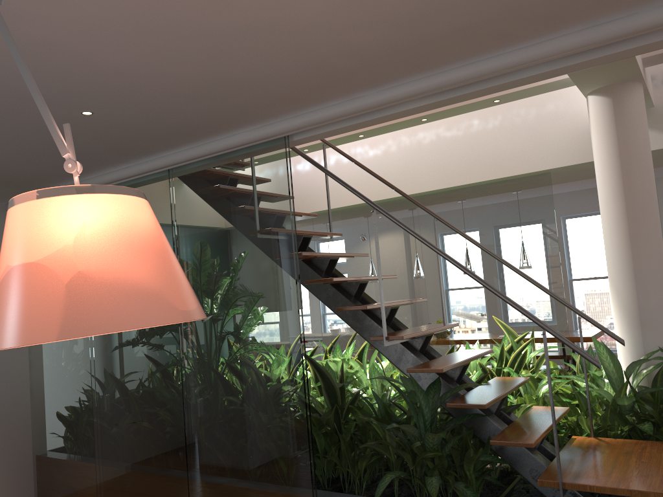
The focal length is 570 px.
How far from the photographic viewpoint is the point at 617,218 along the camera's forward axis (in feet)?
11.6

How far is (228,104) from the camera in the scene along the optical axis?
2.68 m

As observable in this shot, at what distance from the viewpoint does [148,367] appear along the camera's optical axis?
364cm

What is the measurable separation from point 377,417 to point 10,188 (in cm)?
296

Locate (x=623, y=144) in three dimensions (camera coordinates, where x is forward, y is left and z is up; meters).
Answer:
(3.52, -1.79, 0.64)

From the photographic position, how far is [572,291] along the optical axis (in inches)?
352

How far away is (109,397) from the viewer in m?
3.85

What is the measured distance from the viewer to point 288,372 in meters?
3.02

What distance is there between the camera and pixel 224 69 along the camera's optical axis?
2274 millimetres

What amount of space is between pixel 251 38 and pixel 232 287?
159 cm

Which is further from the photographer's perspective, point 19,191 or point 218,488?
point 19,191

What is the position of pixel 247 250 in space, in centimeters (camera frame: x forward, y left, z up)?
(320, 47, -1)

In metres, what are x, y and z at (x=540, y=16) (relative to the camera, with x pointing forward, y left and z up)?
(2.04, -0.75, 0.83)

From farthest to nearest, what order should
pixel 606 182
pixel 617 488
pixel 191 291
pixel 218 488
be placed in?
1. pixel 606 182
2. pixel 218 488
3. pixel 617 488
4. pixel 191 291

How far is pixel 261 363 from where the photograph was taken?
312 centimetres

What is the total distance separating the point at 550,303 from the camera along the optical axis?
15.3 ft

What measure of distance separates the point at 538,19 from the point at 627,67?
157 centimetres

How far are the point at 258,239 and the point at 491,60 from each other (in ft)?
4.94

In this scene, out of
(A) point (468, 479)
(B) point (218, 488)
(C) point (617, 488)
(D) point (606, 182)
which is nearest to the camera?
(C) point (617, 488)

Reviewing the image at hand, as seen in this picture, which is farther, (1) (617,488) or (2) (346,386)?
(2) (346,386)

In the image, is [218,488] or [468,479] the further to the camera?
[218,488]

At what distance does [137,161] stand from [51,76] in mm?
1374

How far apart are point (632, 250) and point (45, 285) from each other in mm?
3458
